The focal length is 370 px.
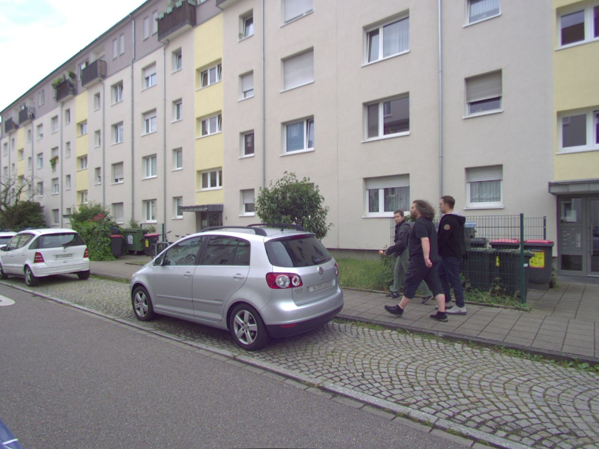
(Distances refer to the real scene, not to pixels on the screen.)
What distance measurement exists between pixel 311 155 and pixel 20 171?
38.4 m

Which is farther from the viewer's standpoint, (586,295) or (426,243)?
(586,295)

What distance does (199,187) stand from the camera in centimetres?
2006

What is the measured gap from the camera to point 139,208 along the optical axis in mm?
23484

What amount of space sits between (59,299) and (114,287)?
154 centimetres

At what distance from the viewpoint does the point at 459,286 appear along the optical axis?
6.04m

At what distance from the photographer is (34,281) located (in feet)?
33.0

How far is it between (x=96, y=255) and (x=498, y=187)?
617 inches

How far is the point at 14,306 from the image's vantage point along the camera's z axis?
293 inches

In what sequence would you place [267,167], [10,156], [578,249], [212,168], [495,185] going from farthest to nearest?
[10,156], [212,168], [267,167], [495,185], [578,249]

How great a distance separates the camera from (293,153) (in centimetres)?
1581

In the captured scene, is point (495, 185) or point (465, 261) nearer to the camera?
point (465, 261)

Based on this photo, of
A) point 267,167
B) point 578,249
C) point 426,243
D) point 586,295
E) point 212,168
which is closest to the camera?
point 426,243

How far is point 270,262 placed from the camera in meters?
4.71

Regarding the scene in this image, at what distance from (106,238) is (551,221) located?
53.6 feet

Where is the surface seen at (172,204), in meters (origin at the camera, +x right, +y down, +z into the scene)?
(-7.40, -1.16, 21.30)

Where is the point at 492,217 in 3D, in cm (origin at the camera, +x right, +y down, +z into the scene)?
(561, -20, 1132)

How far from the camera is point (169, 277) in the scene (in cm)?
570

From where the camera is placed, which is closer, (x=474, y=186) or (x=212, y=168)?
(x=474, y=186)

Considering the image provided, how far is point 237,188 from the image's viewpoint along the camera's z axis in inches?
705

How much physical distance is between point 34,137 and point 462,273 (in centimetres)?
4263

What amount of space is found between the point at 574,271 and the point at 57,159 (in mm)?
36641

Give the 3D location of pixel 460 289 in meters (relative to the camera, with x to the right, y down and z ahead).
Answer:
(2.51, 0.98, 6.04)
